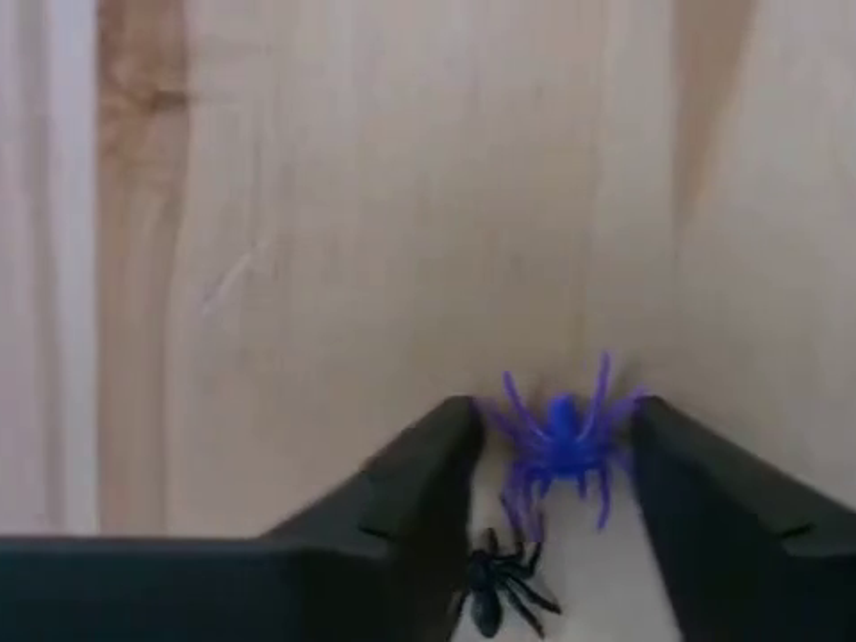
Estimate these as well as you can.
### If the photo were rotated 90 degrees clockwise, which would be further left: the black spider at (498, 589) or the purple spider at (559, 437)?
the black spider

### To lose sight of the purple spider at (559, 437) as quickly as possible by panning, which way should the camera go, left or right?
left

